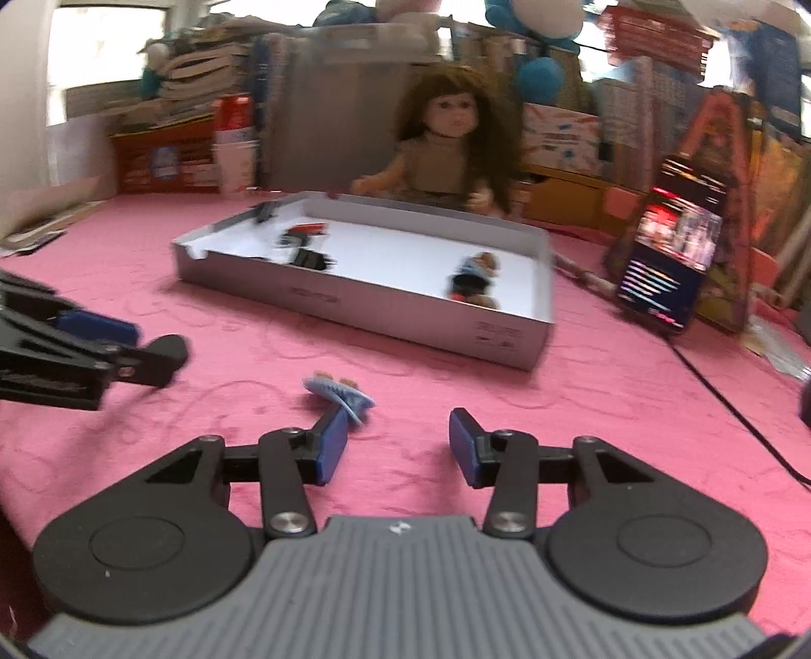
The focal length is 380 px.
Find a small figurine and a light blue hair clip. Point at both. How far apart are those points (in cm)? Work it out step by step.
Small figurine: pixel (471, 282), depth ≈ 30.5 cm
Light blue hair clip: pixel (319, 380), depth ≈ 18.0 cm
Offset in the image plane ≈ 11.5 cm
Depth offset = 30.5 − 18.0 = 12.5 cm
Straight-line distance = √(offset in the image plane² + depth offset²) = √(11.5² + 12.5²) = 17.0 cm
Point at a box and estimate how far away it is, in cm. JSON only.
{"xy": [558, 138], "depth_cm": 48.4}
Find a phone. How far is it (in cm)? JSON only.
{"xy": [679, 225], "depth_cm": 27.0}
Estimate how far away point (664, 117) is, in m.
0.430
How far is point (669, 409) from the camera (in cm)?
19.6
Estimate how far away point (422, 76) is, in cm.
41.5
